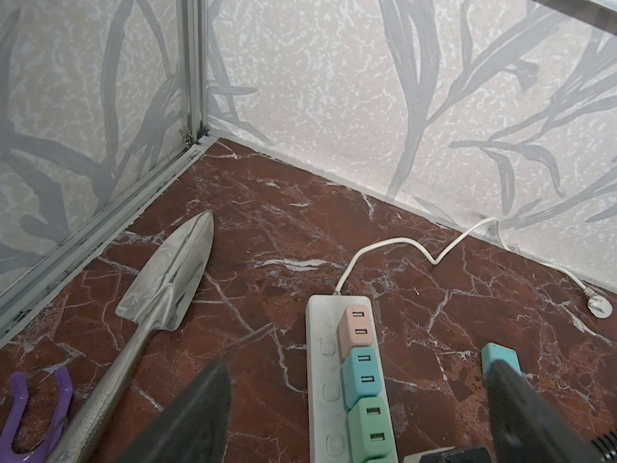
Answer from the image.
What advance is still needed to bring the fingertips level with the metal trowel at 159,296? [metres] 0.215
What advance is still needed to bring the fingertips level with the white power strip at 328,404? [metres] 0.142
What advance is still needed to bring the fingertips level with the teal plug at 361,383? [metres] 0.137
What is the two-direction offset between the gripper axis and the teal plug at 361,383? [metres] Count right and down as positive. (0.003, 0.200)
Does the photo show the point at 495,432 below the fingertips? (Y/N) Y
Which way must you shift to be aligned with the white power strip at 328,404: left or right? left
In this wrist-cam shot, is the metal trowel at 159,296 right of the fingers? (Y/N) N
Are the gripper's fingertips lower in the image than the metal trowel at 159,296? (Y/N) Y
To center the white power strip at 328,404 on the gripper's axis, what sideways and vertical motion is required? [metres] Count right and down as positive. (-0.029, 0.236)
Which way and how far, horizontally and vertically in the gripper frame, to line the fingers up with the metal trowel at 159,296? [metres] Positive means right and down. (-0.217, 0.175)
